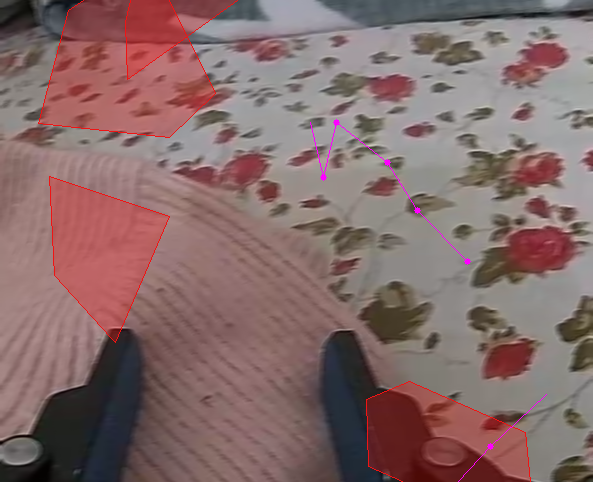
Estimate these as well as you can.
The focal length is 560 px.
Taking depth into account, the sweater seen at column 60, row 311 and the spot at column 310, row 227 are 0.090 meters apart.
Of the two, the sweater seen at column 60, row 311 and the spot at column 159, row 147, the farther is the spot at column 159, row 147.
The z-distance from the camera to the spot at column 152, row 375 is 0.116 meters.
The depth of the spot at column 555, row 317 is 0.142 meters.
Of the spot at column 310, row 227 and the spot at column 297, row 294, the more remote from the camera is the spot at column 310, row 227.
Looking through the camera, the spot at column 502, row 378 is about 0.134 meters away.
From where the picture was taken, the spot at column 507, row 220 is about 0.172 meters away.
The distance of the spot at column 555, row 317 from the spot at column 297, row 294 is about 0.072 meters.
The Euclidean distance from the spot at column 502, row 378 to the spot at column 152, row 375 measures 0.086 meters.
